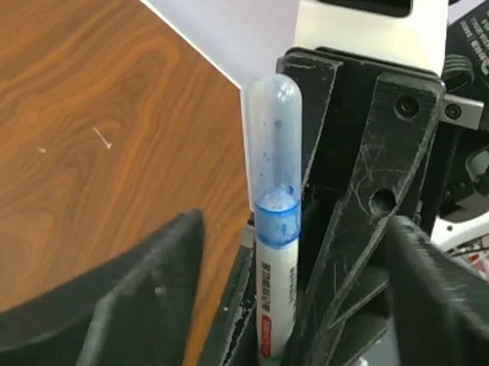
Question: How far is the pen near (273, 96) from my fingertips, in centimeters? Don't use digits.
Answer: five centimetres

